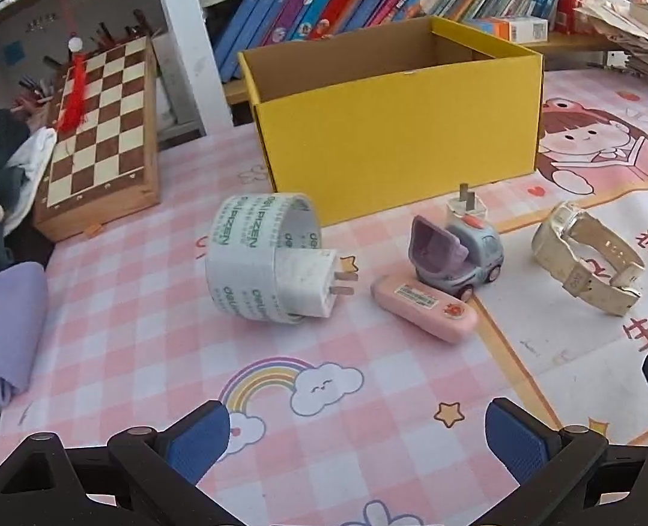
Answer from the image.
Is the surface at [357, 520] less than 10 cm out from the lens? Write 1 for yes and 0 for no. 0
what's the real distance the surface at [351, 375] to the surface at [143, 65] Straight line: 479 mm.
